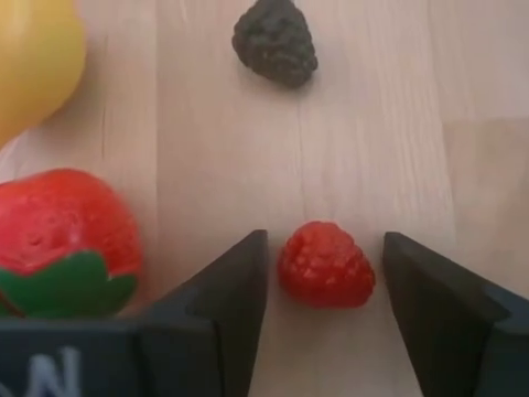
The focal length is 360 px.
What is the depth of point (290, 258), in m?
0.10
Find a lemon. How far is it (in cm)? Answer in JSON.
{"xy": [1, 72], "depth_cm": 8.8}
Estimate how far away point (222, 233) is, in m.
0.11
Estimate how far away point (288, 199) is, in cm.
11.4
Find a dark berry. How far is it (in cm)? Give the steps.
Pixel: (274, 41)
Edges: (252, 71), (304, 19)
Apparent span = √((304 − 252)² + (71 − 19)²) = 74 px
Real span ≈ 2.2 cm
Depth = focal length × real span ÷ apparent span = 360 × 2.2 ÷ 74 = 10.7 cm
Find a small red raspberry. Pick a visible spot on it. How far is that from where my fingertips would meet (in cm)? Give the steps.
Where the fingertips would meet: at (326, 258), depth ≈ 10.9 cm
Small red raspberry: at (324, 266), depth ≈ 9.4 cm
Ahead = object depth − fingertip depth = 9.4 − 10.9 = -1.5 cm
Right of the fingertips ≈ -0.2 cm
Down from the fingertips ≈ 0.0 cm
Straight-line distance = √(ahead² + right² + down²) = √((-1.5)² + (-0.2)² + 0.0²) = 1.5 cm
